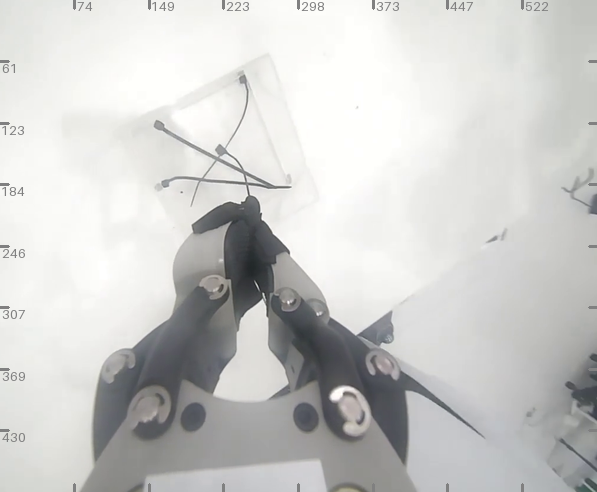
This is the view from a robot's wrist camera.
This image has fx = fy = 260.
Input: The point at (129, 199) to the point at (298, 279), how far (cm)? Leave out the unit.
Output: 13.9
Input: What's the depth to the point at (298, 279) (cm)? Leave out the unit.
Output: 10.2
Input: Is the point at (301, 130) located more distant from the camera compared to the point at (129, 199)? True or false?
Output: True
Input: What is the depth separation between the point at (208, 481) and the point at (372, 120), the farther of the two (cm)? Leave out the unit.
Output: 17.8
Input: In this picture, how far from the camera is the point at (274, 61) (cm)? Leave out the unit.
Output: 17.3
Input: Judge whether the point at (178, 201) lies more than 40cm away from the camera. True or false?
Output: False
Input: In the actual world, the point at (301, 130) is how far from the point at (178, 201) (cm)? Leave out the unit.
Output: 10.9
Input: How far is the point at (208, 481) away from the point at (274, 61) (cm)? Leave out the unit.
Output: 21.1
